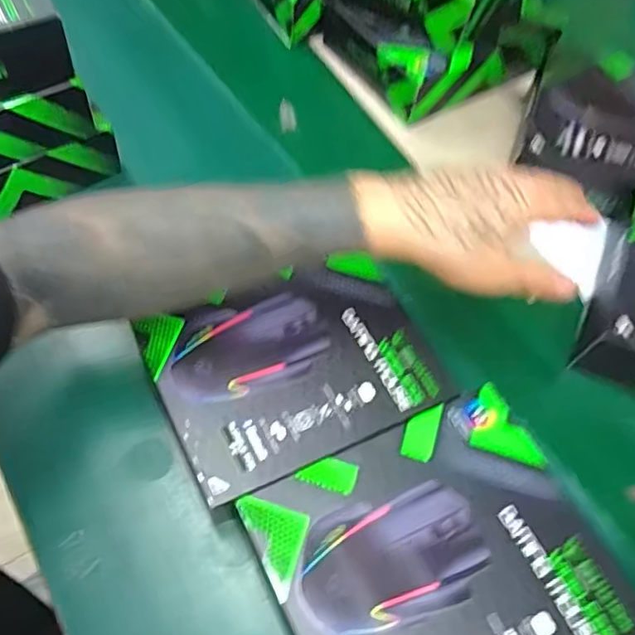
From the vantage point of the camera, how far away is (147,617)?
34.5 cm

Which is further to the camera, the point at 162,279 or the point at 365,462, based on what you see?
the point at 365,462

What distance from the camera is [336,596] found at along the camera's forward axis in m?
0.314

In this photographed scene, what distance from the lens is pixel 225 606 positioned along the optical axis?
0.353 m

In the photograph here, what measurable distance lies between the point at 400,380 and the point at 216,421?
4.92 inches

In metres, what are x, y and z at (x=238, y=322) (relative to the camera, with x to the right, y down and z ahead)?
(-0.057, 0.005, 0.396)

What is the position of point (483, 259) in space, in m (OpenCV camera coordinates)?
(0.092, -0.031, 0.351)

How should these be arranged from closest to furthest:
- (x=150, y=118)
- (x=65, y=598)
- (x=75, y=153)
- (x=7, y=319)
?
(x=7, y=319)
(x=65, y=598)
(x=75, y=153)
(x=150, y=118)

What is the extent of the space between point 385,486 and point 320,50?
1.706ft

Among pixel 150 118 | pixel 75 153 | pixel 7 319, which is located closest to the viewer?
pixel 7 319

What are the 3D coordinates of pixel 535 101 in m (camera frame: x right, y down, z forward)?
(0.195, -0.196, 0.580)

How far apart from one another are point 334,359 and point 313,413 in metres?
0.042

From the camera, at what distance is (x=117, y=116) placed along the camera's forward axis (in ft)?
2.614

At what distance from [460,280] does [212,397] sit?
16.9 centimetres

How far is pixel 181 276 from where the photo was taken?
1.076 feet

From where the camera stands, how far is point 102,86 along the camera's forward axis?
759 millimetres

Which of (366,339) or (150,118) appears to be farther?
(150,118)

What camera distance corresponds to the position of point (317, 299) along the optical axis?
417 mm

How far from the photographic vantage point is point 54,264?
0.994ft

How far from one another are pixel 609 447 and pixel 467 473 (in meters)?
0.148

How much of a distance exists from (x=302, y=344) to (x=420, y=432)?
0.096 meters

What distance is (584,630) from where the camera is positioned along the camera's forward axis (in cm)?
32.3

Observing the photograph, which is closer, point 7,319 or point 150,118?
point 7,319
